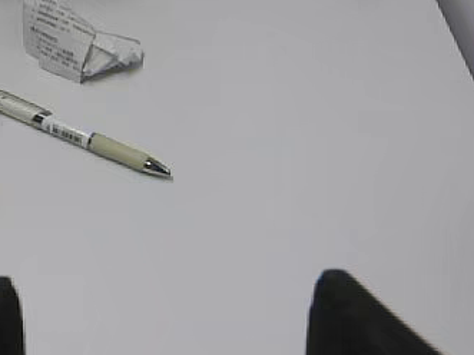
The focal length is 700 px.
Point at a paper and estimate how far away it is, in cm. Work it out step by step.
Position in the image: (70, 49)
Edges: (50, 70), (81, 19)
Span in pixels = sqrt((81 - 50)^2 + (70 - 19)^2) = 60 px
True span ≈ 4.1 cm
Depth = focal length * true span / span in pixels = 700 * 4.1 / 60 = 47.8 cm
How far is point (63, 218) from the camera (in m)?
0.403
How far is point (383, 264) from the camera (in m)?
0.397
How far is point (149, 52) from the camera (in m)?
0.493
